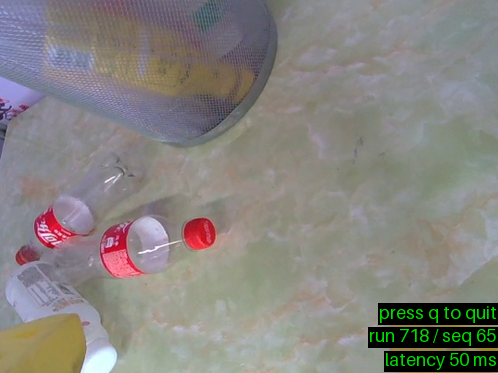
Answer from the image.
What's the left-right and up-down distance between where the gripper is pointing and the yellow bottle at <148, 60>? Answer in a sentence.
To line the gripper up with the yellow bottle at <148, 60>, it should move 68 mm to the left and 42 mm up.

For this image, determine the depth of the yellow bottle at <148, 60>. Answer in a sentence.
Along the camera's viewing axis, the yellow bottle at <148, 60> is 294 mm out.

